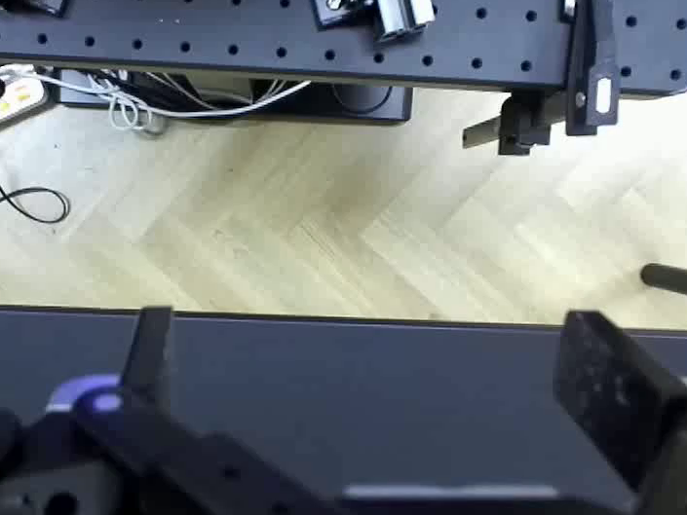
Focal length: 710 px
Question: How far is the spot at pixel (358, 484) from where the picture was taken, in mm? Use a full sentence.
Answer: The estimated depth of the spot at pixel (358, 484) from the camera is 512 mm.

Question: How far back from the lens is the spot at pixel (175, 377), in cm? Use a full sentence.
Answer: From the lens, the spot at pixel (175, 377) is about 49.5 cm away.

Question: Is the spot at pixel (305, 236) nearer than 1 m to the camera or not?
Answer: no

